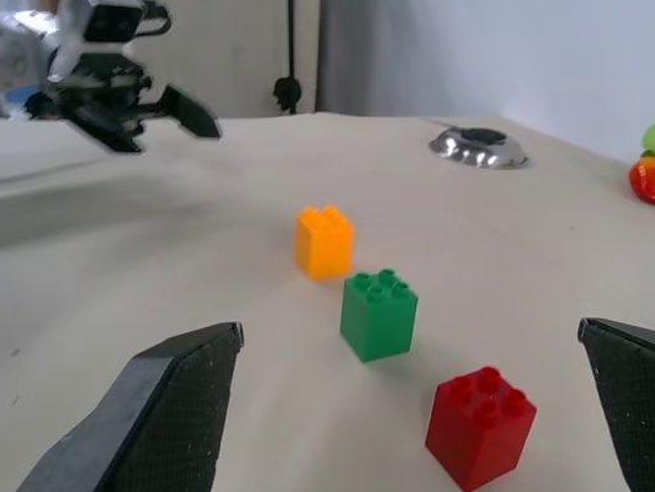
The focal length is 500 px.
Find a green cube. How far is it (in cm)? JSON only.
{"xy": [380, 305], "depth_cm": 26.5}
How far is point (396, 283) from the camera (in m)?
0.278
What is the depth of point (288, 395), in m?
0.257
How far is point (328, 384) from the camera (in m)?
0.268
